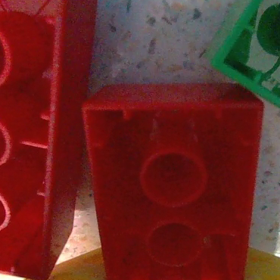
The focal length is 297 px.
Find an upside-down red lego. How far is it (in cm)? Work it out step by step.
Position in the image: (175, 193)
Edges: (96, 206), (251, 206)
Apparent span = 251 - 96 = 155 px
True span ≈ 3.1 cm
Distance from the camera = focal length × true span / apparent span = 297 × 3.1 / 155 = 5.9 cm
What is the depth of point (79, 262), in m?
0.08
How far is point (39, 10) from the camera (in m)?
0.06
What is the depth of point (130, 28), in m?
0.07
